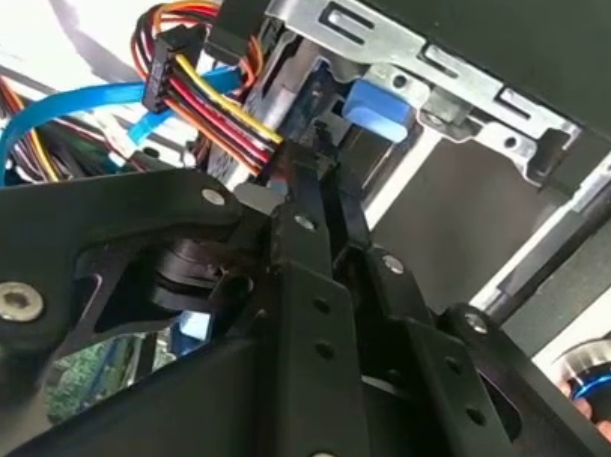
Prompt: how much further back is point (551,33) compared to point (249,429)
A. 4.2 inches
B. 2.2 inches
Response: B. 2.2 inches

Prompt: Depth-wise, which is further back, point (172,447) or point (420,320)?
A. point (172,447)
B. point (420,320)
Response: B. point (420,320)

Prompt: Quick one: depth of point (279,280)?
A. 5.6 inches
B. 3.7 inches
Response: B. 3.7 inches

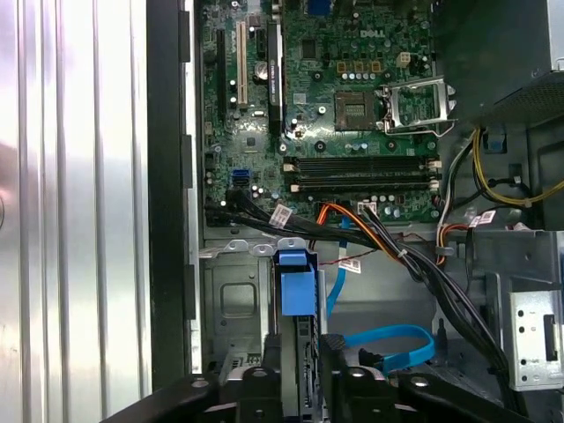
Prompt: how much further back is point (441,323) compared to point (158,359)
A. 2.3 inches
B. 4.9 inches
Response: B. 4.9 inches

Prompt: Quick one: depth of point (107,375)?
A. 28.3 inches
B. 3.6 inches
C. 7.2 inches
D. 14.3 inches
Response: D. 14.3 inches

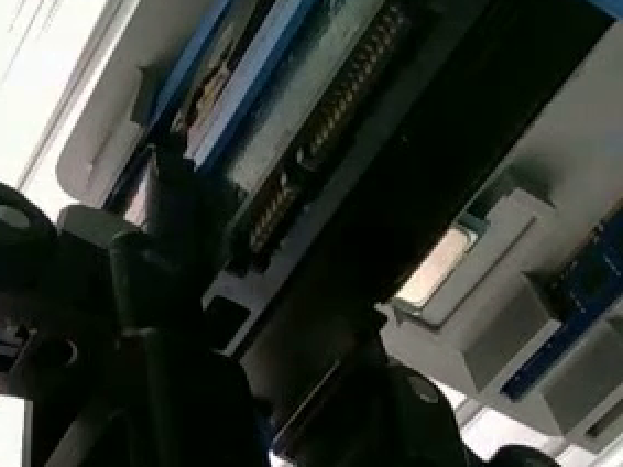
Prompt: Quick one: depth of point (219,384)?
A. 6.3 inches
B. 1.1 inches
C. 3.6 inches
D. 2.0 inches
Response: C. 3.6 inches

